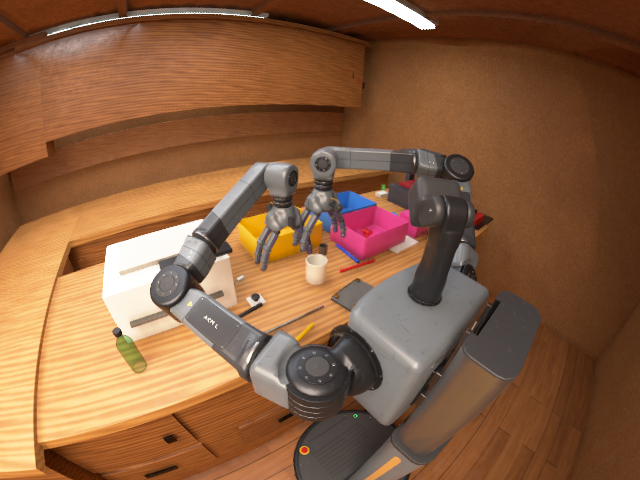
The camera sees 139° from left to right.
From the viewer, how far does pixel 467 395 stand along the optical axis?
297 millimetres

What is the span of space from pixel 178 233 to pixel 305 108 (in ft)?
9.339

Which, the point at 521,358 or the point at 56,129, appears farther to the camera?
the point at 56,129

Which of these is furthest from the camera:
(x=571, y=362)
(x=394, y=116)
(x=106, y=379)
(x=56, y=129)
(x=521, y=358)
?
(x=394, y=116)

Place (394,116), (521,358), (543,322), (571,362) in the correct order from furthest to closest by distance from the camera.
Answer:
(394,116) → (543,322) → (571,362) → (521,358)

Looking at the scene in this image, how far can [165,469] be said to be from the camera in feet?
2.364

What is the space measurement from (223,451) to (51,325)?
1017 mm

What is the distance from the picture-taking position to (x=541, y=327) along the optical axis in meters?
1.958

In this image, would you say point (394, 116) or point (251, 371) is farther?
point (394, 116)

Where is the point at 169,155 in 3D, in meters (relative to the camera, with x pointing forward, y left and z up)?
(2.418, 1.621, 0.910)

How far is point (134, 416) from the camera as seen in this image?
49.6 cm

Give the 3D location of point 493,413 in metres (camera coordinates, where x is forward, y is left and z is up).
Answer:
(1.291, -1.228, -1.228)

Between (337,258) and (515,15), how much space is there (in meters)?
2.080

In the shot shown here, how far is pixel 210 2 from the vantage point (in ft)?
4.640

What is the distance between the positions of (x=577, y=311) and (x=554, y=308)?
272 mm

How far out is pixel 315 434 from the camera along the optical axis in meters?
1.072

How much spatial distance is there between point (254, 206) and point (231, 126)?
1191mm

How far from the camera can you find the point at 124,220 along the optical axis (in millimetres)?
1484

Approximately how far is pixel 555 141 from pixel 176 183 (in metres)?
3.496

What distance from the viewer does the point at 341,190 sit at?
2615 millimetres

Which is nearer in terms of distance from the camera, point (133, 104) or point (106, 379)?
point (106, 379)

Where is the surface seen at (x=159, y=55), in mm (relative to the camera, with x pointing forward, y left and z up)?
(1481, 1300, 1494)

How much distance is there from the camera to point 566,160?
151.2cm
